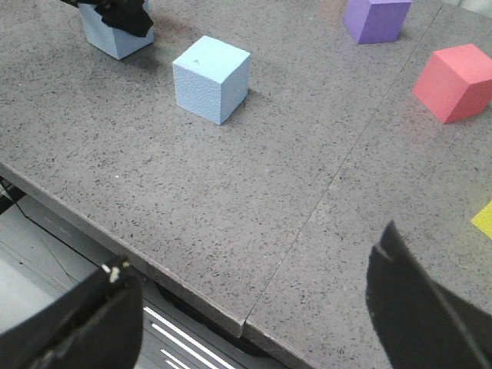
The lateral and vertical move bringing the gripper in line with the red foam cube is 9 inches right and 1 inch up.
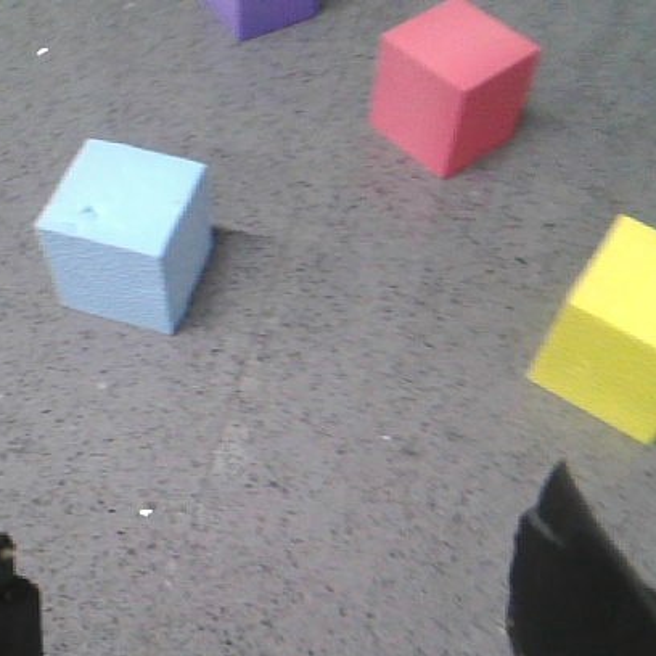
The lateral and vertical move bringing the gripper in line with the pink cube located at <455, 68> is 4 inches right and 3 inches up.
